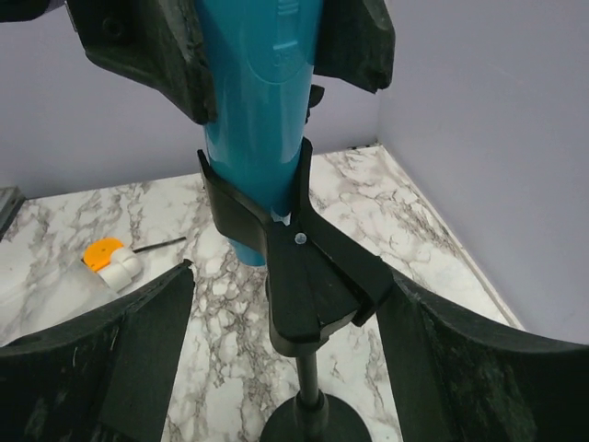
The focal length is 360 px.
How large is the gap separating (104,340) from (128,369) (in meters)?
0.016

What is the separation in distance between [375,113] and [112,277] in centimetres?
58.0

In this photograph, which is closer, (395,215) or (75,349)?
(75,349)

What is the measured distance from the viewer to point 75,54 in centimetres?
57.3

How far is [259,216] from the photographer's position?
0.391 feet

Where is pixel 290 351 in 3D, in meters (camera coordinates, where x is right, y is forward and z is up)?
(-0.002, 0.107, -0.038)

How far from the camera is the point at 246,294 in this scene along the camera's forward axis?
488mm

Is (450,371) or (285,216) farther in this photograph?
(285,216)

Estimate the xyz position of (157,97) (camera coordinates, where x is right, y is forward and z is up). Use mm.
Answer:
(-247, 639, 224)

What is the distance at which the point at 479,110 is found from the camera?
0.453 m

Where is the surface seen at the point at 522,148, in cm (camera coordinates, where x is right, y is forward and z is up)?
(24.8, 39.4, 8.2)

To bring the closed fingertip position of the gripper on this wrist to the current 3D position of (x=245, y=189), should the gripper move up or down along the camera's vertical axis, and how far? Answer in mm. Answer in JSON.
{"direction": "up", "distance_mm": 31}

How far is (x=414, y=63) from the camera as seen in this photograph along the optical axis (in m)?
0.584

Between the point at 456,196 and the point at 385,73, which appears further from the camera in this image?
the point at 456,196

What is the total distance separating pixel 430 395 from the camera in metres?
0.087

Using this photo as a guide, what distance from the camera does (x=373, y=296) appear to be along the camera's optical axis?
0.358ft

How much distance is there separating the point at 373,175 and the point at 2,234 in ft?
2.148

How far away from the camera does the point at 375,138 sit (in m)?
0.794

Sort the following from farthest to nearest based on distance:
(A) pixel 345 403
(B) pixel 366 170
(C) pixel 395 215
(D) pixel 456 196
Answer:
(B) pixel 366 170, (C) pixel 395 215, (D) pixel 456 196, (A) pixel 345 403

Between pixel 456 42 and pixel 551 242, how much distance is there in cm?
28.0

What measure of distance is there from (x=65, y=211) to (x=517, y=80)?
0.713 meters

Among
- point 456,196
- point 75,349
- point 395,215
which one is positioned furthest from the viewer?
point 395,215

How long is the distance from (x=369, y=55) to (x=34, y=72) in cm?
69.6

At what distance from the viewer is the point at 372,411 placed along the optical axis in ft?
1.214

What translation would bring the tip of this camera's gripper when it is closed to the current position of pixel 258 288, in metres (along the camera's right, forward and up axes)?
(-0.047, 0.344, -0.070)

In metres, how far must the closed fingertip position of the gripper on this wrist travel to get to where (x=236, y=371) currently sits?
0.307

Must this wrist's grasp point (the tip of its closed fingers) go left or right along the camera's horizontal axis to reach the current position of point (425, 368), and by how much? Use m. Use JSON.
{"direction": "right", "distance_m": 0.038}
